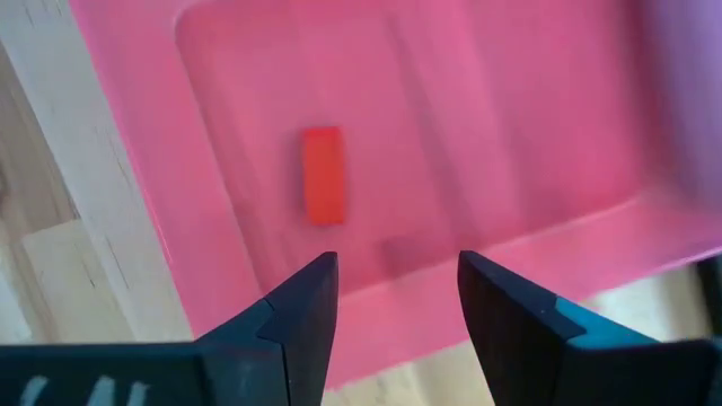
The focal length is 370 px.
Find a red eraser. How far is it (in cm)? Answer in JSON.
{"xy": [324, 174], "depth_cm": 18.9}
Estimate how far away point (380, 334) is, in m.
0.211
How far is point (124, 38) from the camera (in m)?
0.183
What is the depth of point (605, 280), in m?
0.225
